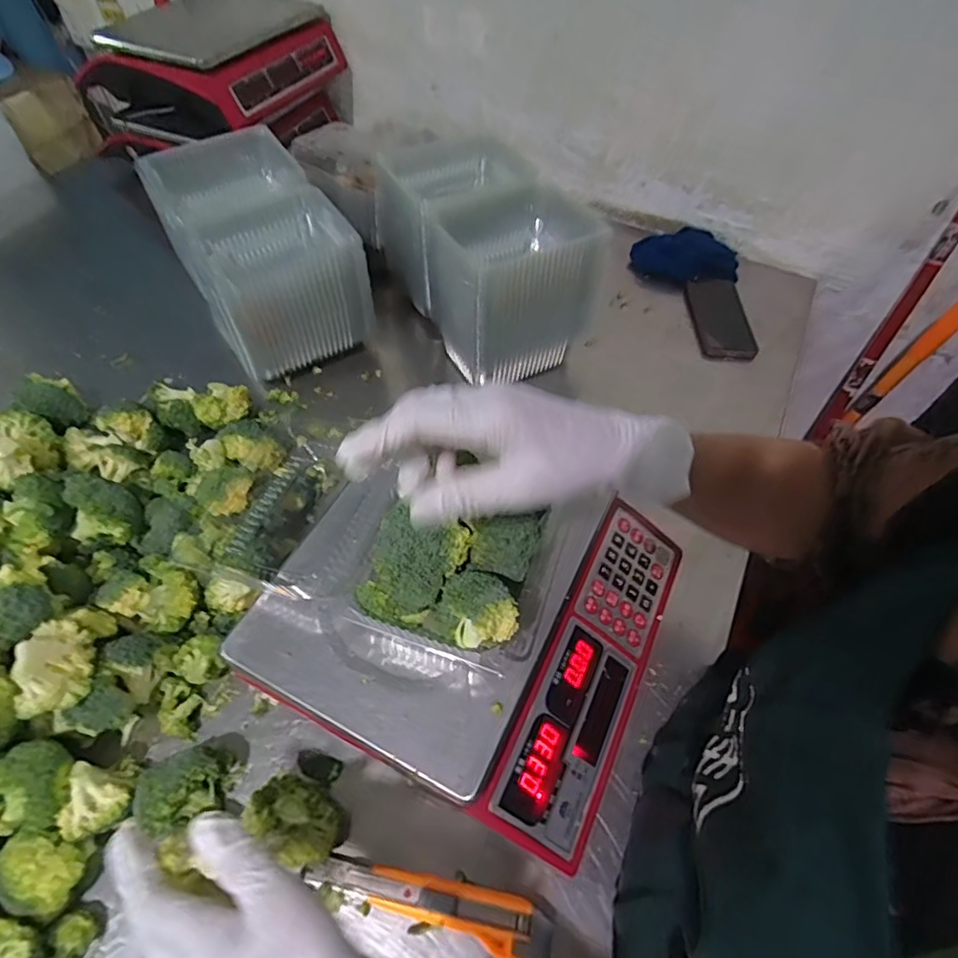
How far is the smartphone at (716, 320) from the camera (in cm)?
81.0
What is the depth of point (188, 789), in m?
0.417
